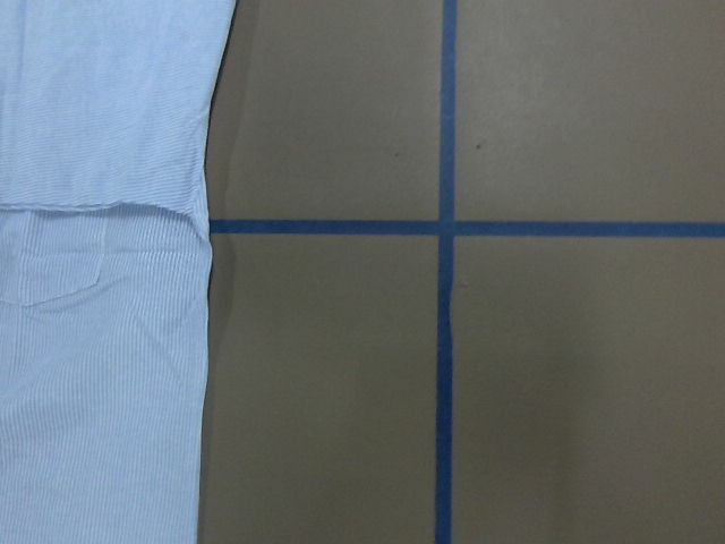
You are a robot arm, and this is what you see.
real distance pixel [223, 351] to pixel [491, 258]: 18 cm
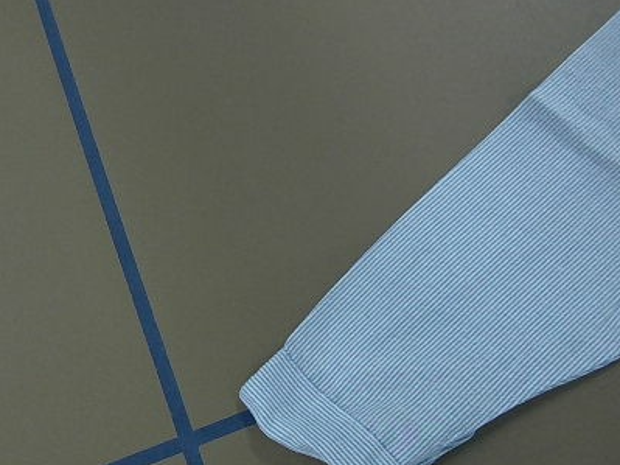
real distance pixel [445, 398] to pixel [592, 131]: 21 cm
